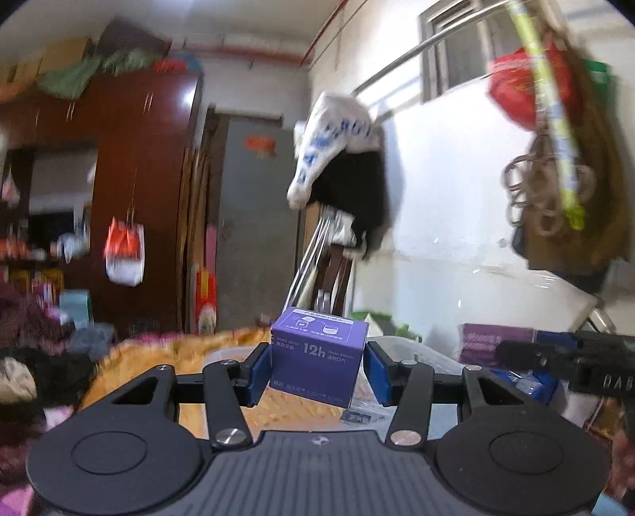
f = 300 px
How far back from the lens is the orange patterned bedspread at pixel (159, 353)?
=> about 104.4 centimetres
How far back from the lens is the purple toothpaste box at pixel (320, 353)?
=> about 13.5 centimetres
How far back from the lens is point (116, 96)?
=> about 166.4 centimetres
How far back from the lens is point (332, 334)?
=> about 14.0 centimetres
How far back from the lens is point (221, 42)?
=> about 218.6 centimetres
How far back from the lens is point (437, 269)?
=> about 104.8 centimetres
